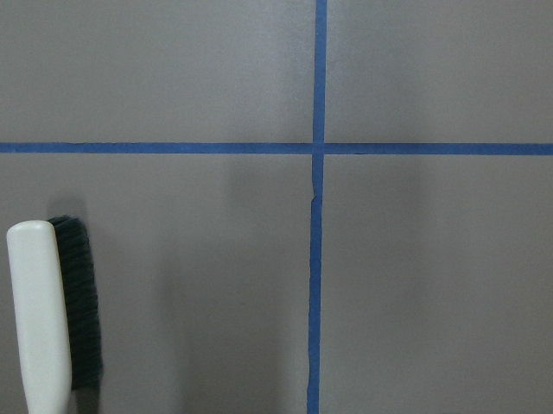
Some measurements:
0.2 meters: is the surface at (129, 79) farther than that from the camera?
yes

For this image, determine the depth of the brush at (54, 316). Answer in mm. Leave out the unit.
309

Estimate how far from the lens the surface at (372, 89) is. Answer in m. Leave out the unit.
0.351

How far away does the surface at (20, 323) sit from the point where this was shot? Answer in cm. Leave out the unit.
30.9

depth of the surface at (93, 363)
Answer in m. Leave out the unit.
0.355

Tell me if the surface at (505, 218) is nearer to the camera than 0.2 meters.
no

